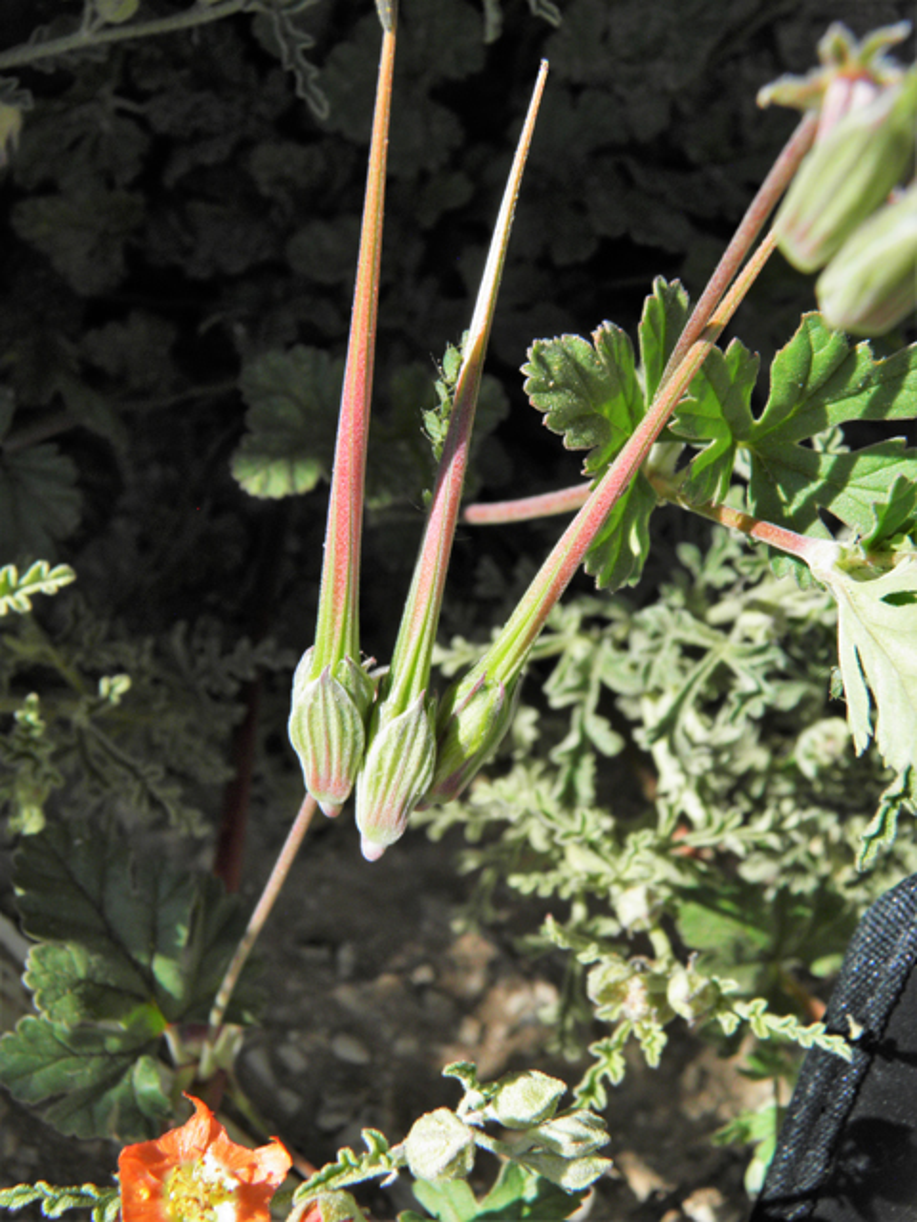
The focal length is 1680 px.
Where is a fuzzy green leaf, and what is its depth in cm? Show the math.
Location: (598, 428)
Opposite edges: (579, 337), (631, 583)
Span in the image = sqrt((631 - 579)^2 + (583 - 337)^2) = 251 px
Real span ≈ 1.7 cm
Depth = focal length * real span / span in the image = 1680 * 1.7 / 251 = 11.4 cm
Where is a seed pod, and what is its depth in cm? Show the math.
Location: (394, 776)
Opposite edges: (367, 860), (423, 692)
Span in the image = sqrt((423 - 367)^2 + (860 - 692)^2) = 177 px
Real span ≈ 1.0 cm
Depth = focal length * real span / span in the image = 1680 * 1.0 / 177 = 9.5 cm
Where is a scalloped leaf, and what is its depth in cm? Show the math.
Location: (121, 932)
Opposite edges: (16, 875), (253, 1001)
Span in the image = sqrt((253 - 16)^2 + (1001 - 875)^2) = 268 px
Real span ≈ 2.2 cm
Depth = focal length * real span / span in the image = 1680 * 2.2 / 268 = 13.8 cm
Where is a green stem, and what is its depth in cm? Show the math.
Location: (358, 407)
Opposite edges: (329, 665), (392, 12)
Span in the image = sqrt((392 - 329)^2 + (665 - 12)^2) = 656 px
Real span ≈ 3.9 cm
Depth = focal length * real span / span in the image = 1680 * 3.9 / 656 = 10.0 cm
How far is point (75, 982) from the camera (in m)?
0.132
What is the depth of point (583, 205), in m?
0.170
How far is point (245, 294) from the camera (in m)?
0.164
